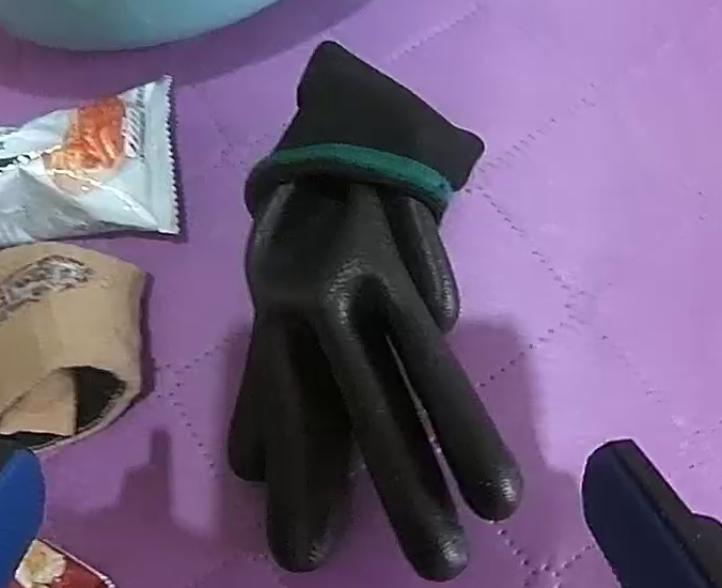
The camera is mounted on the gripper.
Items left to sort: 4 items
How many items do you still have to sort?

4 items

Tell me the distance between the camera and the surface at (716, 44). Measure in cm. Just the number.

23.3

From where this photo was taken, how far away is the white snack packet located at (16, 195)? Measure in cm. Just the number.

19.8

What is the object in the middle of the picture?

It is a black glove with a green band at its cuff.

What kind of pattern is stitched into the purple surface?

Dotted, quilted-looking lines

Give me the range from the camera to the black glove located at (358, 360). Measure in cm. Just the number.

16.7

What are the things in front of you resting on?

They are resting on a purple surface with stitched lines.

